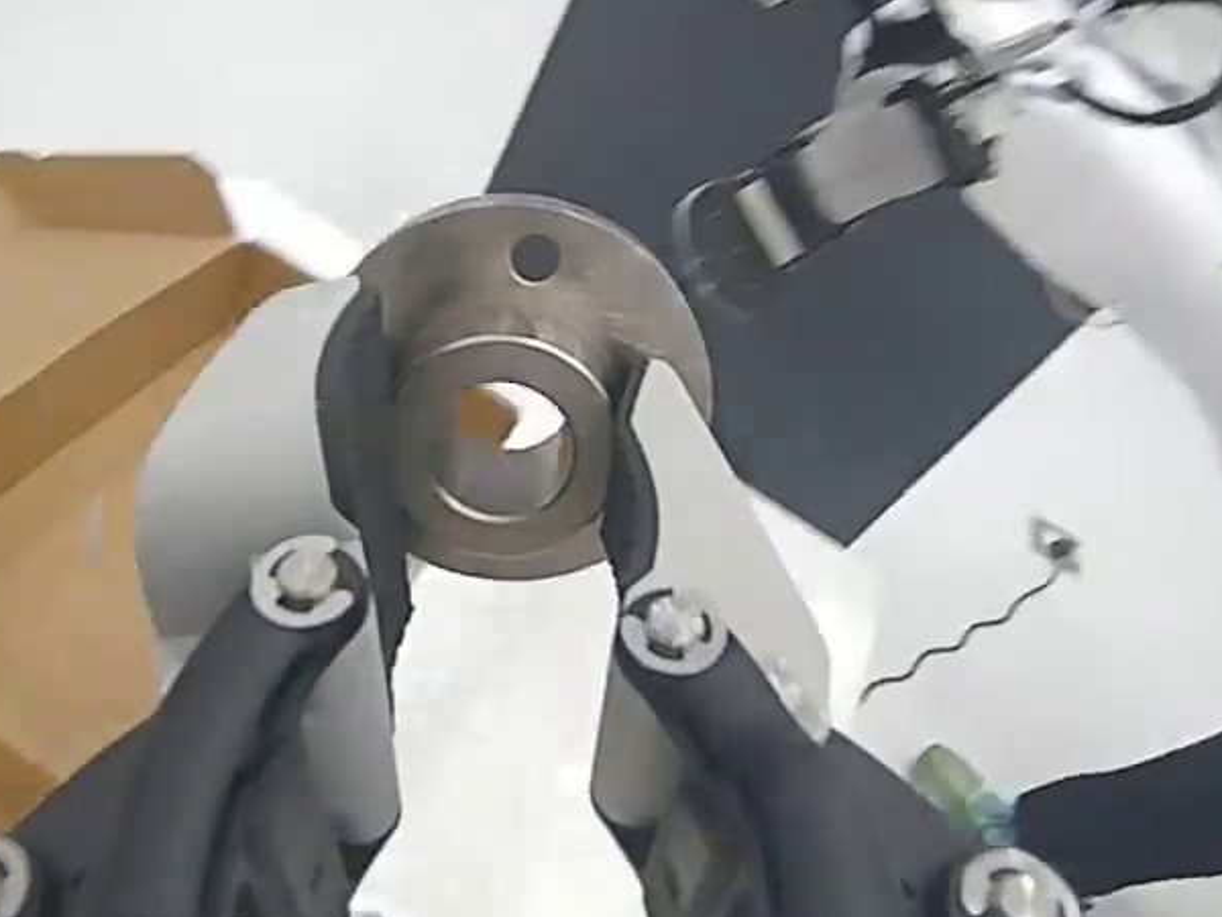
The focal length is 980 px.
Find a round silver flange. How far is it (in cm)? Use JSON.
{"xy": [493, 294], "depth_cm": 13.4}
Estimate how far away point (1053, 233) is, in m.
0.509
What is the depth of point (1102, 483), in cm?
231.1
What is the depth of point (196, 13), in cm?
226.4
